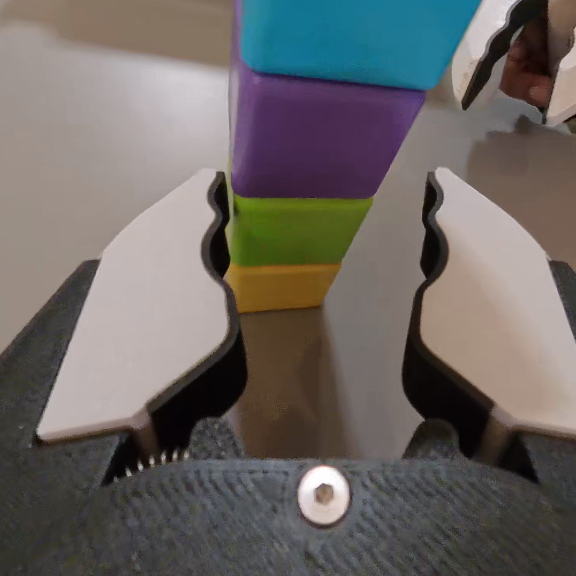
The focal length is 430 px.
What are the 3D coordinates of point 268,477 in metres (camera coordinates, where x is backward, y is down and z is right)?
(-0.058, 0.021, -0.002)

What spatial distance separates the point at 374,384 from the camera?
0.625 ft

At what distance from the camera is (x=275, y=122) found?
91mm

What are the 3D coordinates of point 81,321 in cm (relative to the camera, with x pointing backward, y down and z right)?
(-8.3, 0.4, -3.5)

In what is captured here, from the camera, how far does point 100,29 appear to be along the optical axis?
25.2cm

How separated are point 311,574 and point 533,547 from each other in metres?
0.02

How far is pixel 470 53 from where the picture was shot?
0.577ft

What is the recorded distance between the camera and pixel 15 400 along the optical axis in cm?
7.3

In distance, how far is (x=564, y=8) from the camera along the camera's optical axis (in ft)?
0.63

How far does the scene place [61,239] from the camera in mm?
198

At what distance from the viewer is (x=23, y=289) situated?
18.7 cm

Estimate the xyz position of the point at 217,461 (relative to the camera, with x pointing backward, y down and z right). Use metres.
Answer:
(-0.060, 0.020, -0.008)

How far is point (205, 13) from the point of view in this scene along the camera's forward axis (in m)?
0.27
